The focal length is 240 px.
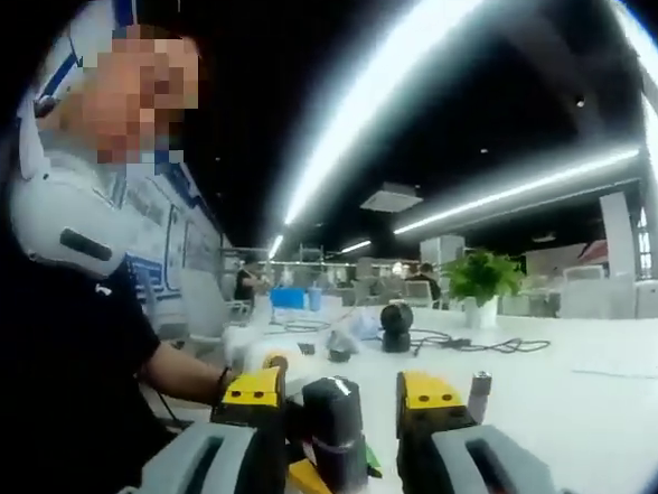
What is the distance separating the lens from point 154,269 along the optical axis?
6.446 feet

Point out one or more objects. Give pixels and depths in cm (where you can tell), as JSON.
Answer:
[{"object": "capped bottle", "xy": [335, 431]}, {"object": "potted plant", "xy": [481, 280], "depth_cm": 71.4}]

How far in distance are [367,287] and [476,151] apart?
350.8 centimetres

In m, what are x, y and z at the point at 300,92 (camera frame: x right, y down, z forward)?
(-0.315, -1.531, 1.975)

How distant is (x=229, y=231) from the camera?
546.1 centimetres

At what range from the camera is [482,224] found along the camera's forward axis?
15.035 feet

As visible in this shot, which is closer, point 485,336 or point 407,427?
point 407,427

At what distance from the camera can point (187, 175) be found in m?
2.755

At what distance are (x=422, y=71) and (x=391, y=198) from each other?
101.29 inches

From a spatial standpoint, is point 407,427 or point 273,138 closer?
point 407,427

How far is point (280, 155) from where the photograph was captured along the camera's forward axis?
3079 mm

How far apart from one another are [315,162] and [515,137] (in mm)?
2715

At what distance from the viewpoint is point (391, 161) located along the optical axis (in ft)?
10.365

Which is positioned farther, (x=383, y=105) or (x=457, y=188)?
(x=457, y=188)

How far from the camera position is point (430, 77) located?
1.621 m

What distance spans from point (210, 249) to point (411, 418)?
4.979 metres

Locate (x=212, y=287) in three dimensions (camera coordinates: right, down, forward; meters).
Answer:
(-0.780, 0.255, 1.419)

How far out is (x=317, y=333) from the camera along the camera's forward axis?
0.844 meters
